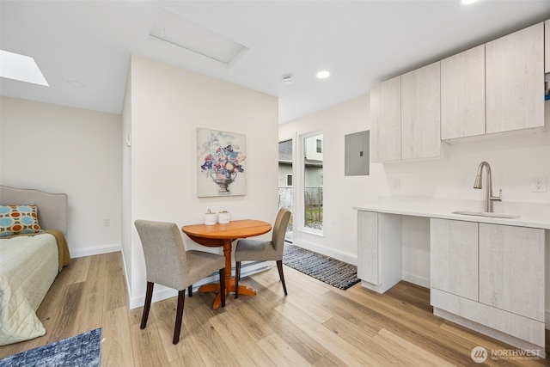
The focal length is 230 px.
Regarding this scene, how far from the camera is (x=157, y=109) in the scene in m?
2.29

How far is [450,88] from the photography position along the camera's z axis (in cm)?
210

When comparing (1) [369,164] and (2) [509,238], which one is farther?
(1) [369,164]

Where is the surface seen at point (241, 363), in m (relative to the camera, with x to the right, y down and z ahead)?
(-0.23, 1.20, 1.50)

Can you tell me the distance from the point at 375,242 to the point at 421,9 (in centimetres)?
207

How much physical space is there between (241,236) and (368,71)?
2236 mm

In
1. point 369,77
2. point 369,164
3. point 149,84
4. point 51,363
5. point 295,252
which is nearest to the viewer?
point 51,363

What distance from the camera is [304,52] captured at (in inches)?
84.7

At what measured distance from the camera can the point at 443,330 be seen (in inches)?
72.2

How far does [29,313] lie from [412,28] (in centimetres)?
380

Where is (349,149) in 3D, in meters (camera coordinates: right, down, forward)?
(1.12, -0.51, 3.42)

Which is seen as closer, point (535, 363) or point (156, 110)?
point (535, 363)

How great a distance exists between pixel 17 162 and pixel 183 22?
347cm

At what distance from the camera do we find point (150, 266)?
1.87 meters

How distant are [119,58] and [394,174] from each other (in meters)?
3.32

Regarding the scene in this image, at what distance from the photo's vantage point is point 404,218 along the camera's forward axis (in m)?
2.78

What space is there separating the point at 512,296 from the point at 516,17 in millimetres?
2065

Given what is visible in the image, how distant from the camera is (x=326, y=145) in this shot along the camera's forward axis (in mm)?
3738

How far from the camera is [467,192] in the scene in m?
2.28

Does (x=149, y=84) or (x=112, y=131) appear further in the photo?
(x=112, y=131)

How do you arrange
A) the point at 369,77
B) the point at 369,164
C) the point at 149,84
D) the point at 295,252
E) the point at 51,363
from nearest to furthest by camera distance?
the point at 51,363 < the point at 149,84 < the point at 369,77 < the point at 369,164 < the point at 295,252

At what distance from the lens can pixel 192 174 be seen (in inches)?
98.5

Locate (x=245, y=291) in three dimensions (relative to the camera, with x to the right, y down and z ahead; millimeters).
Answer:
(-314, 1146, 2391)
